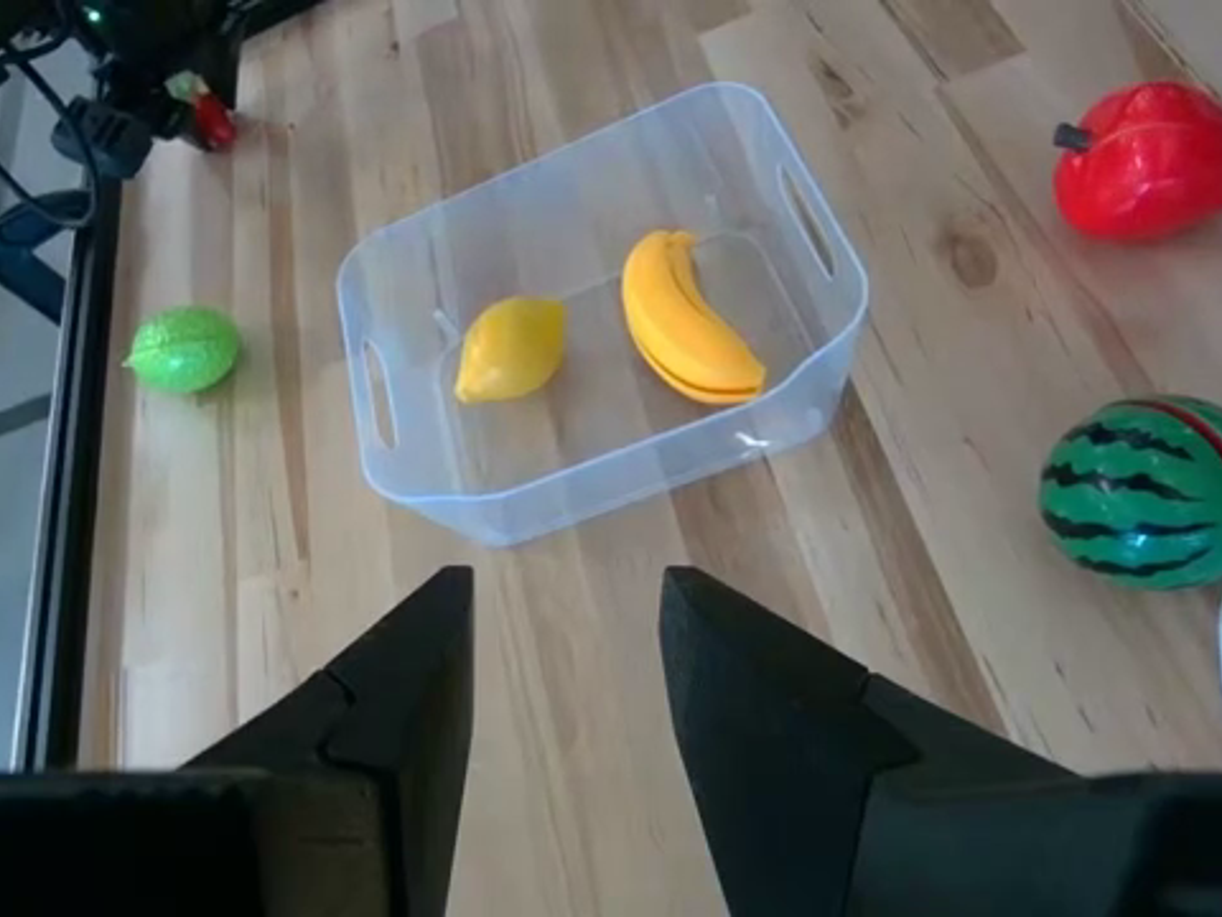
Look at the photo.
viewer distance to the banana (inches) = 13.4
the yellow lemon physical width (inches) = 1.9
